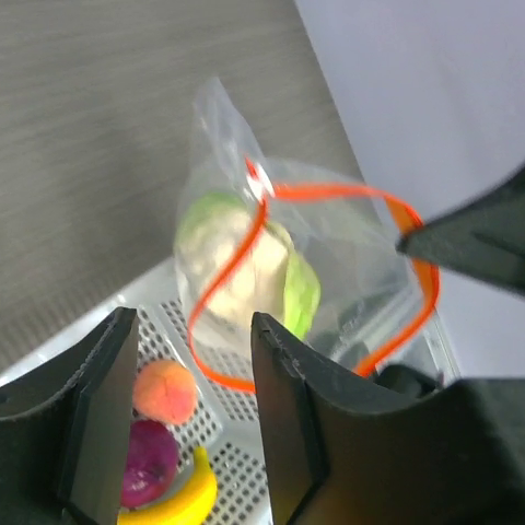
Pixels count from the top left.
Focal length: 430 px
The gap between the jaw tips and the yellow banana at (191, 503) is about 33.1 centimeters.
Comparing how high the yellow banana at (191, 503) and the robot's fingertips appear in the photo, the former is lower.
